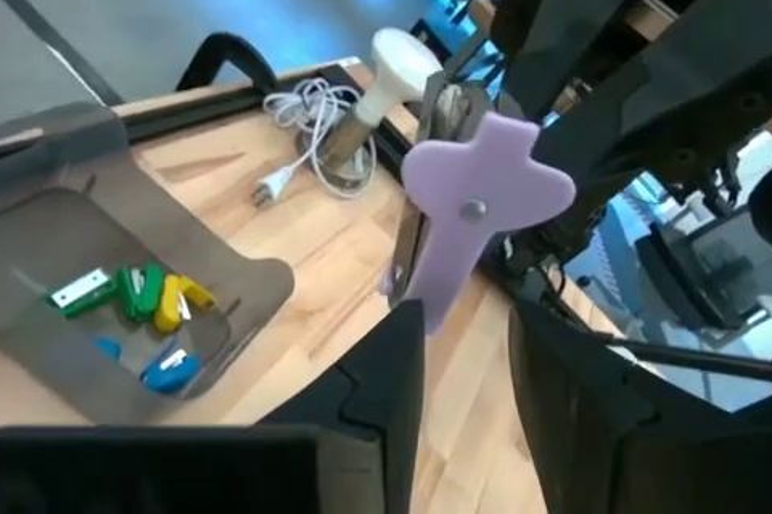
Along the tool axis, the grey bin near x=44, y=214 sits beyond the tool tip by 0.256 meters.
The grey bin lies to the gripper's left.
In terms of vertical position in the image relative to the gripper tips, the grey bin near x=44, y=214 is further up.
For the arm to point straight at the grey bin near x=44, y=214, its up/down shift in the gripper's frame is 0.061 meters down.
